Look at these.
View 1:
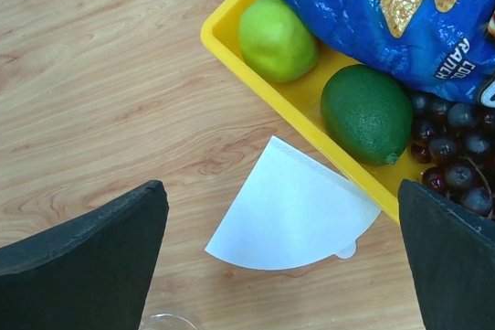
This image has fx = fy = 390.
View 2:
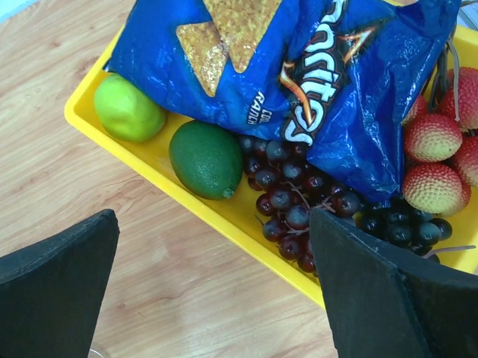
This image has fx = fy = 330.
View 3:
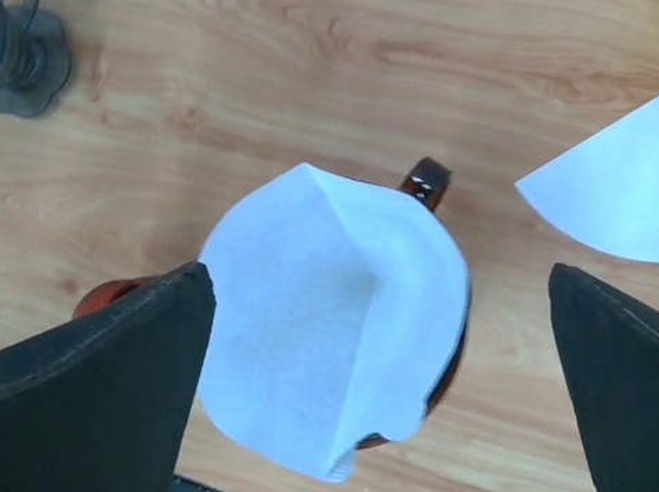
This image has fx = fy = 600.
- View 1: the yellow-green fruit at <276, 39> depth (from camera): 307 mm
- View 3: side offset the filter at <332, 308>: Left by 13 mm
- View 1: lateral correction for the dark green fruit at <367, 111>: Right
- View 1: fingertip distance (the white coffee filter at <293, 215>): 191 mm
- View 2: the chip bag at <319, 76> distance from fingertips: 147 mm
